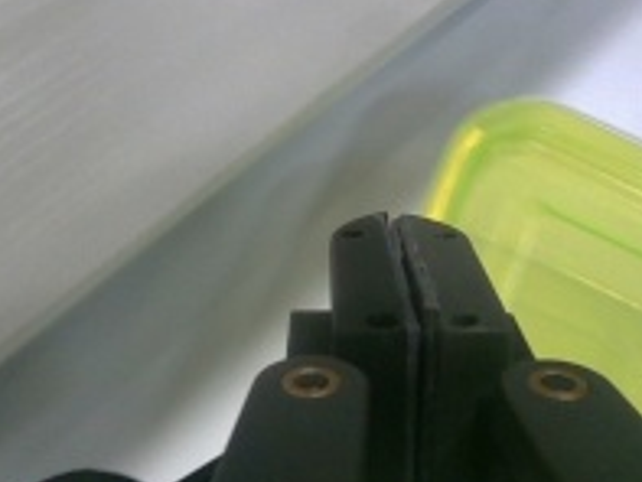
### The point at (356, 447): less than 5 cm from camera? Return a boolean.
false

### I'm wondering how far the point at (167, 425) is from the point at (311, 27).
12.0 cm

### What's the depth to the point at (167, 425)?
17.9 cm

